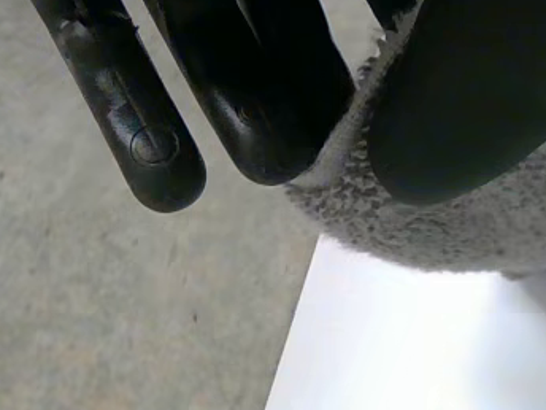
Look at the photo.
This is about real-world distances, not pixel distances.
Prompt: Distance of pixel (81, 396) relative to pixel (23, 3)?
Response: around 38.5 centimetres

Prompt: Distance of pixel (178, 351) relative to pixel (64, 78)?
Response: around 29.5 centimetres

Prompt: Distance of pixel (10, 99) relative to pixel (367, 336)?
Response: around 40.7 centimetres

Prompt: Pixel (367, 336) is how far from the camera?
Response: around 48.3 centimetres

Prompt: Compute the depth of pixel (10, 99) in camera coordinates.
Response: around 62.4 centimetres

Prompt: For this image, determine the depth of pixel (64, 78).
Response: around 63.8 centimetres

Prompt: Are the camera and pixel (149, 29) more than 100 centimetres apart?
Response: no

Prompt: Guess how far pixel (23, 3) is from the lens.
Response: around 63.3 centimetres

